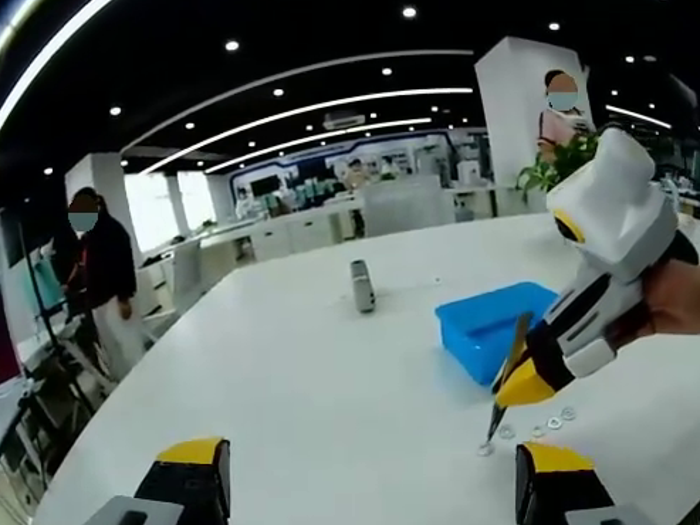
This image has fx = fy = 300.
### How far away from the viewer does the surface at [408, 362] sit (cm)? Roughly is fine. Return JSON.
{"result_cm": 37}

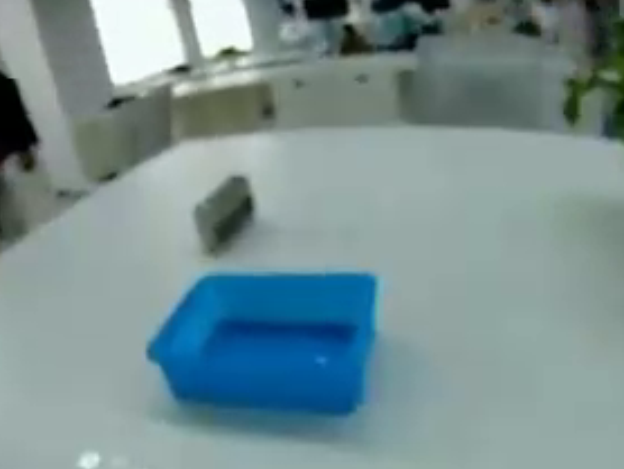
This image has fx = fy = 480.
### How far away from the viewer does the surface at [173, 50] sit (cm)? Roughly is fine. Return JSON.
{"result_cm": 573}

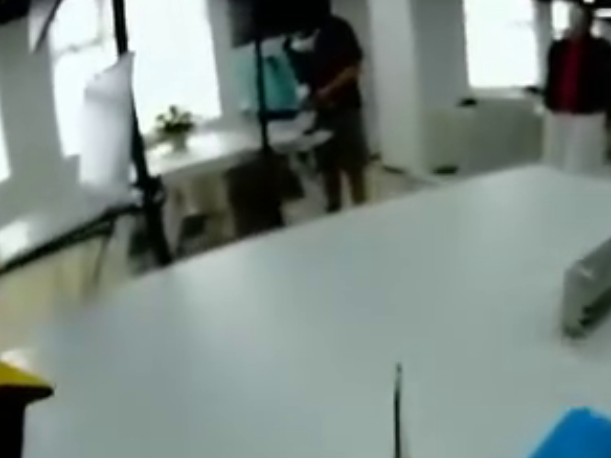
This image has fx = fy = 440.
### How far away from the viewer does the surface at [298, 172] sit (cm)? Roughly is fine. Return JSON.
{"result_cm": 242}

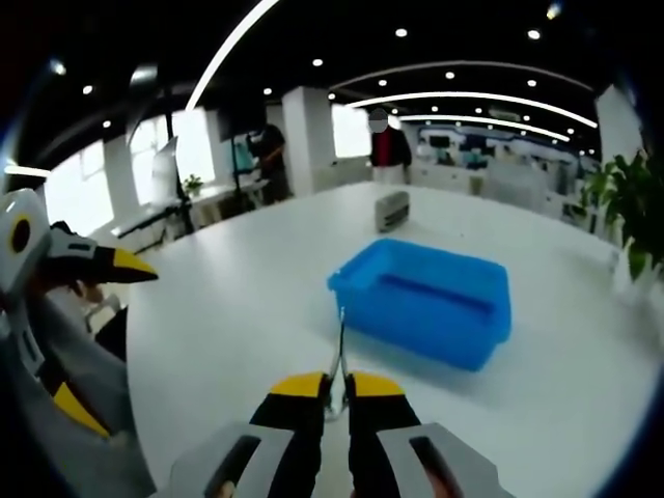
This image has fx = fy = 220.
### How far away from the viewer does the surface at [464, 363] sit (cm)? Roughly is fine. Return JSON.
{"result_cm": 15}

